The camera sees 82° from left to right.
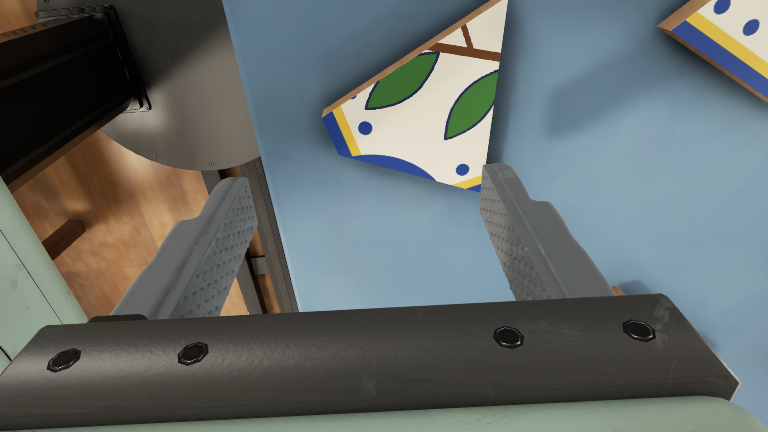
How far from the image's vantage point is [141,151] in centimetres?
80.1

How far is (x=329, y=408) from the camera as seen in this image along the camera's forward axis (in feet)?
0.204

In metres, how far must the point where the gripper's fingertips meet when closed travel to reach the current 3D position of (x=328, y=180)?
0.034

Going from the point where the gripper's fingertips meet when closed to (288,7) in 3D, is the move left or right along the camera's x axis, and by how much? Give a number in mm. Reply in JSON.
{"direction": "left", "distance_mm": 27}

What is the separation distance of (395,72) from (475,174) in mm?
53

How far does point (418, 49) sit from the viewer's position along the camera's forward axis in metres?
0.161

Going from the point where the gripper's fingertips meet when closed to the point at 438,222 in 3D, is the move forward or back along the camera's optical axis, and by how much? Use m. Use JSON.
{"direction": "forward", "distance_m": 0.042}

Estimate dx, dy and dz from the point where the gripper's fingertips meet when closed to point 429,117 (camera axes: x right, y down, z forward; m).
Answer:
(0.024, -0.029, 0.005)

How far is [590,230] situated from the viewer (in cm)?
21.1

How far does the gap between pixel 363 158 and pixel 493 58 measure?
61 millimetres

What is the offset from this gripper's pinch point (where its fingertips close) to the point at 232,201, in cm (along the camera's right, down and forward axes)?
(-4.2, 0.3, -2.1)

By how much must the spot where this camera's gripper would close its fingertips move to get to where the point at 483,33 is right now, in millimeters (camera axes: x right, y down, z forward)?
(41, -55, -11)

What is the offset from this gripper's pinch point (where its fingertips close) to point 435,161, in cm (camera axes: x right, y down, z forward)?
(2.7, -1.4, 1.5)

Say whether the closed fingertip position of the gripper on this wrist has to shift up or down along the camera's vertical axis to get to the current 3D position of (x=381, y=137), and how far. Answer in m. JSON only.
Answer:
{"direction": "up", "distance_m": 0.022}

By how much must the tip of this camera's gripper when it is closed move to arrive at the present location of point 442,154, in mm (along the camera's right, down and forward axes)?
(30, -17, 13)

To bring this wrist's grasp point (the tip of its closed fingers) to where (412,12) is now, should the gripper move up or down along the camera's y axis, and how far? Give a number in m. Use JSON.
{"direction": "up", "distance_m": 0.064}

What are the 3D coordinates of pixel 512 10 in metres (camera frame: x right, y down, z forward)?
(0.046, -0.073, 0.157)

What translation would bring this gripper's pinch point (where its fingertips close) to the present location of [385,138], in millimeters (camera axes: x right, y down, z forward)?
(7, -22, 9)

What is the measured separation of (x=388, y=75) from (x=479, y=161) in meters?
0.051

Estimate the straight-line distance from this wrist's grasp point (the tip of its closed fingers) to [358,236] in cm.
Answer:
4.8
